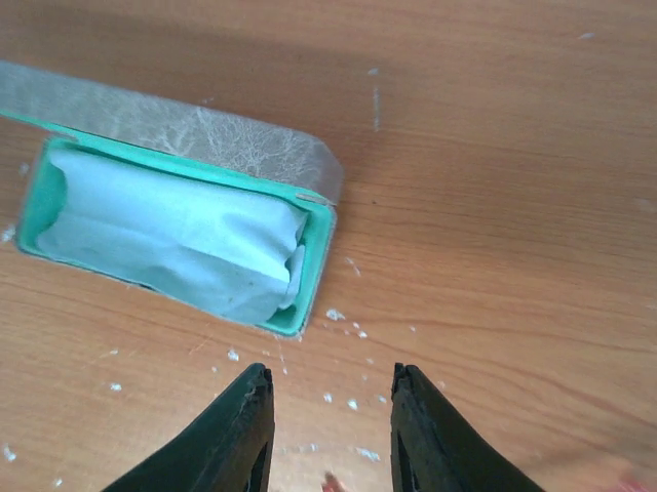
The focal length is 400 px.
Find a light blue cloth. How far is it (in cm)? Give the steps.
Pixel: (216, 246)
Endpoints: (158, 290), (184, 179)
Span in the image = sqrt((184 - 158)^2 + (290 - 179)^2) = 114 px
True span ≈ 5.6 cm
Depth = focal length * true span / span in the image = 400 * 5.6 / 114 = 19.6 cm
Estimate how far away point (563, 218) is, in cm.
18.7
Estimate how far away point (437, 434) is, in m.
0.063
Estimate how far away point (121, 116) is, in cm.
13.0
